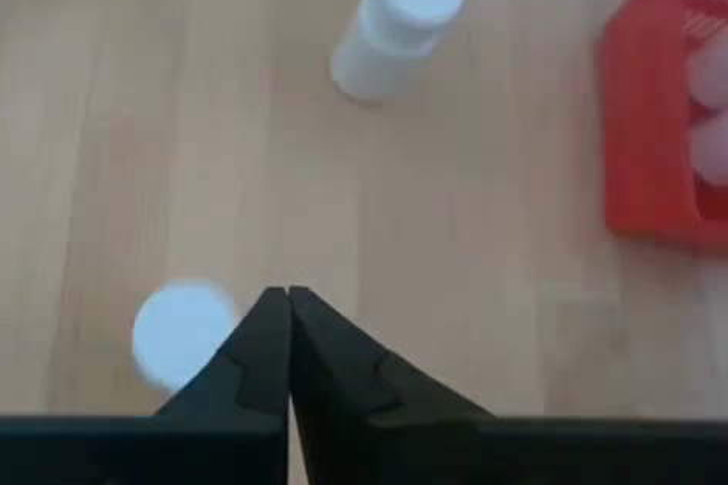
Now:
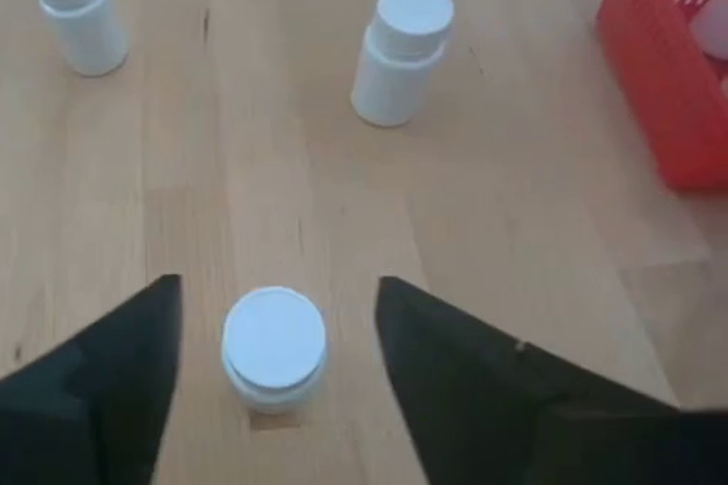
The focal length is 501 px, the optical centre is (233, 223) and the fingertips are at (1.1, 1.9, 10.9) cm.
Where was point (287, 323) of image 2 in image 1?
[198, 325]
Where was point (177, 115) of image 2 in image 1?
[134, 40]
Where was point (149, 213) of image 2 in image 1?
[83, 151]
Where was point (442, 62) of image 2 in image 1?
[432, 53]
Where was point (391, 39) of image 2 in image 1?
[387, 16]
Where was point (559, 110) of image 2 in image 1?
[536, 123]
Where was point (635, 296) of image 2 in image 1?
[545, 328]
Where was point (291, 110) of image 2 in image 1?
[264, 62]
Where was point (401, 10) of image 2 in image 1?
out of view
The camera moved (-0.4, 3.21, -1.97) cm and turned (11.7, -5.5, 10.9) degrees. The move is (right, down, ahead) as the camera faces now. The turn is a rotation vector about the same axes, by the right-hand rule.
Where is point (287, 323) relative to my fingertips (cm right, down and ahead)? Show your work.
Match in image 1: (198, 325)
Lens distortion: small
With the camera's turn undone = (198, 325) rotated by (-11.7, 5.5, -10.9) degrees = (277, 438)
Shift in y = 438 − 323 = 115 px
Pixels from centre = 438 − 223 = 215 px
Depth = (focal length × move down − pixels from centre × move ahead) / shift = (501 × 3.21 − 215 × (-1.97)) / 115 = (1608.21 − (-423.55)) / 115 = 2031.76 / 115 = 17.7 cm
Right of the camera = (x − centre x) × depth / focal length = (287 − 233) × 17.7 / 501 = 1.9 cm
Down from the camera = (y − centre y) × depth / focal length = (323 − 223) × 17.7 / 501 = 3.5 cm
From the fingertips = (right, down, depth) − fingertips = (1.9, 3.5, 17.7) − (1.1, 1.9, 10.9) = (0.8, 1.6, 6.8) cm
Between the fingers? no
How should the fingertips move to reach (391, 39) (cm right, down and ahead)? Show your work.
Match in image 1: (387, 16)
Lens distortion: small
With the camera's turn undone = (387, 16) rotated by (-11.7, 5.5, -10.9) degrees = (397, 95)
Shift in y = 95 − 39 = 56 px
Pixels from centre = 95 − 223 = -128 px
Depth = (focal length × move down − pixels from centre × move ahead) / shift = (501 × 3.21 − (-128) × (-1.97)) / 56 = (1608.21 − 252.16) / 56 = 1356.05 / 56 = 24.2 cm
Right of the camera = (x − centre x) × depth / focal length = (391 − 233) × 24.2 / 501 = 7.6 cm
Down from the camera = (y − centre y) × depth / focal length = (39 − 223) × 24.2 / 501 = -8.9 cm
From the fingertips = (right, down, depth) − fingertips = (7.6, -8.9, 24.2) − (1.1, 1.9, 10.9) = (6.5, -10.8, 13.3) cm
Between the fingers? no
